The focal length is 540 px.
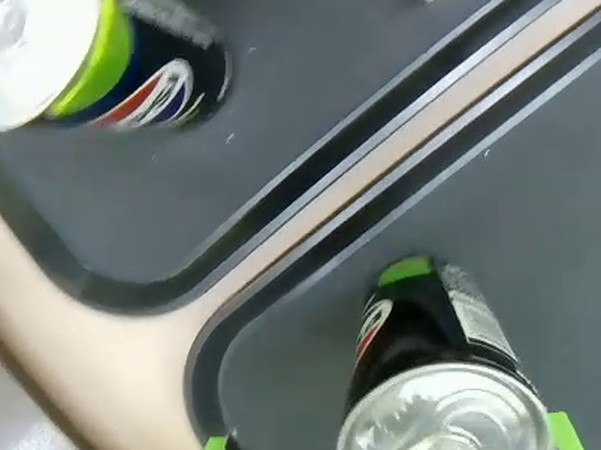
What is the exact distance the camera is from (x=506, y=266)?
8.57 inches

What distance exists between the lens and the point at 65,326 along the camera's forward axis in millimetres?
254

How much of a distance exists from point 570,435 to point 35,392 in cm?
26.0

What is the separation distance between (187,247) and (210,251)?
0.035ft

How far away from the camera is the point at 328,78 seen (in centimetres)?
21.6

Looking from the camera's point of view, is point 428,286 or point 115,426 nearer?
point 428,286

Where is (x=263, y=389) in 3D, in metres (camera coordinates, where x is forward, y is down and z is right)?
(0.242, 0.076, -0.018)

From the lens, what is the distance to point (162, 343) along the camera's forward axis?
247mm

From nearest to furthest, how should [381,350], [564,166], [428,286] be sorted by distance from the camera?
1. [381,350]
2. [428,286]
3. [564,166]

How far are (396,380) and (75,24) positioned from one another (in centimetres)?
10.8

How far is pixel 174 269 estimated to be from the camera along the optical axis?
239 millimetres

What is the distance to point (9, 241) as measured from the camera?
25.1 centimetres

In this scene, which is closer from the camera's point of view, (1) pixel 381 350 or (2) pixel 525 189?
(1) pixel 381 350

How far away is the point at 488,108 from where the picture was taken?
0.681 ft

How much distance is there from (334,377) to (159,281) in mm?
91

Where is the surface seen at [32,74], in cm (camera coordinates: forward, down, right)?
(11.1, -3.5, -6.2)

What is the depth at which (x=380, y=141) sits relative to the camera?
213 millimetres

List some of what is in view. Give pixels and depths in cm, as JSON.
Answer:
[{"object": "Pepsi can", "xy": [30, 23], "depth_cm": 10.9}]
